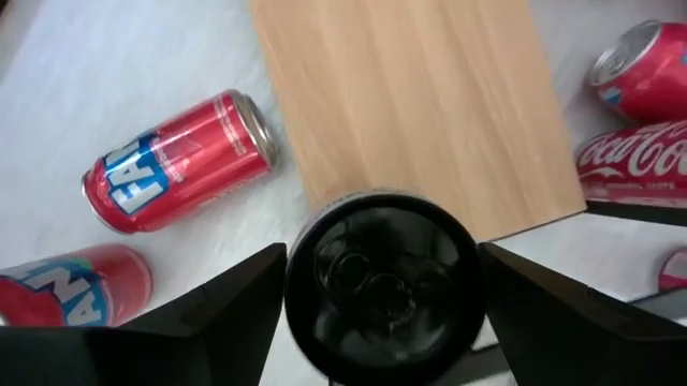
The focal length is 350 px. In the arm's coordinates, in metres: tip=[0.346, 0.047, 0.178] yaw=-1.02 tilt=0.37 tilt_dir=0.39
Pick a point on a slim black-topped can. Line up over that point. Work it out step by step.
Slim black-topped can: pixel (384, 301)
Going straight down, the gripper lands at: (378, 257)
Error right in the image ≈ 0.000 m
Error up in the image ≈ -0.010 m
Image right, in the arm's axes = (cos(yaw), sin(yaw)) = (cos(-1.02), sin(-1.02)) = (0.523, -0.852)
Image up, in the arm's axes = (-sin(yaw), cos(yaw)) = (0.852, 0.523)
Move = error right × image right + error up × image up = 0.000 × (0.523, -0.852) + (-0.010) × (0.852, 0.523) = (-0.009, -0.005) m
New position = tip + move = (0.346, 0.047) + (-0.009, -0.005) = (0.337, 0.042) m
Length of the move = √((-0.009)² + (-0.005)²) = 0.010 m
Lined up before moving (within 0.02 m)? 0.010 < 0.02, so yes
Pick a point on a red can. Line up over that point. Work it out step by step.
Red can: pixel (208, 150)
Going straight down, the gripper lands at: (378, 257)
Error right in the image ≈ -0.092 m
Error up in the image ≈ 0.052 m
Image right, in the arm's axes = (cos(yaw), sin(yaw)) = (cos(-1.02), sin(-1.02)) = (0.523, -0.852)
Image up, in the arm's axes = (-sin(yaw), cos(yaw)) = (0.852, 0.523)
Move = error right × image right + error up × image up = -0.092 × (0.523, -0.852) + 0.052 × (0.852, 0.523) = (-0.004, 0.106) m
New position = tip + move = (0.346, 0.047) + (-0.004, 0.106) = (0.342, 0.153) m
Length of the move = √((-0.004)² + 0.106²) = 0.106 m
Lined up before moving (within 0.02 m)? 0.106 ≥ 0.02, so no
